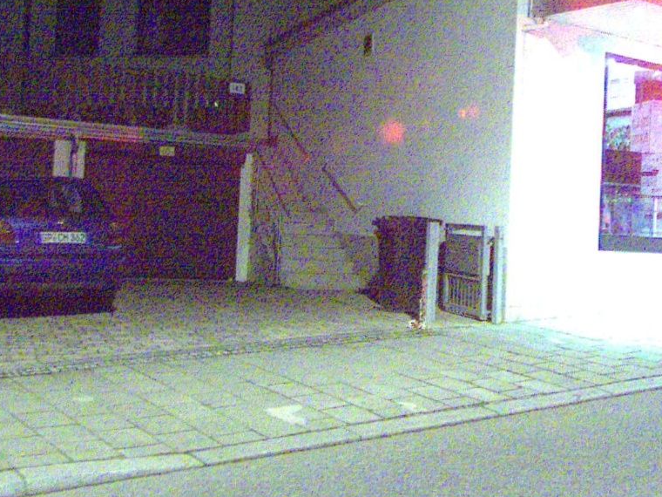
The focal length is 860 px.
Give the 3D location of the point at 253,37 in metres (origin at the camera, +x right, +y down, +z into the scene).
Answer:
(-1.61, -4.19, 17.47)

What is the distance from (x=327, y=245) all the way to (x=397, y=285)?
10.2ft

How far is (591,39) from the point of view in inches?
408

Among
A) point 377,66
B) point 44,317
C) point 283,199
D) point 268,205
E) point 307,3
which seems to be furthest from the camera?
point 307,3

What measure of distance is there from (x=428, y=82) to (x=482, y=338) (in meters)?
3.90

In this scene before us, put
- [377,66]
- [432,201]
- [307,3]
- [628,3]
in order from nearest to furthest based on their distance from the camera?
[628,3] → [432,201] → [377,66] → [307,3]

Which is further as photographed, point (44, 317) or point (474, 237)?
point (474, 237)

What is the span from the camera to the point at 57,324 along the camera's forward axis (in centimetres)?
773

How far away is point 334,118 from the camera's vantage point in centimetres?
1374

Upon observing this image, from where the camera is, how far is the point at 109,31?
59.8 feet

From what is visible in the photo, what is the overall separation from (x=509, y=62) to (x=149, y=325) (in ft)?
15.5

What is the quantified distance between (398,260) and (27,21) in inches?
478

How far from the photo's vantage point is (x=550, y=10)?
975 cm

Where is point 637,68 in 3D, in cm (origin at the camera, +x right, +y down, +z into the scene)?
(406, -235, 1220)

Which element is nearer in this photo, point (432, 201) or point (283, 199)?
point (432, 201)

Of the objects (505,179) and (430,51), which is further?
(430,51)

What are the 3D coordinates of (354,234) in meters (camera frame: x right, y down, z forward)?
(0.33, -0.19, 12.95)

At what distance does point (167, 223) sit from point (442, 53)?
5162 millimetres

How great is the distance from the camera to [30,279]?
799cm

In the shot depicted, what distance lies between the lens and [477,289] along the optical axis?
987 centimetres

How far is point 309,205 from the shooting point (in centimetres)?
1459

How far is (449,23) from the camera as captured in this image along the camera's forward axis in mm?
10568

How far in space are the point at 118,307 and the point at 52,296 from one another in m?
0.94
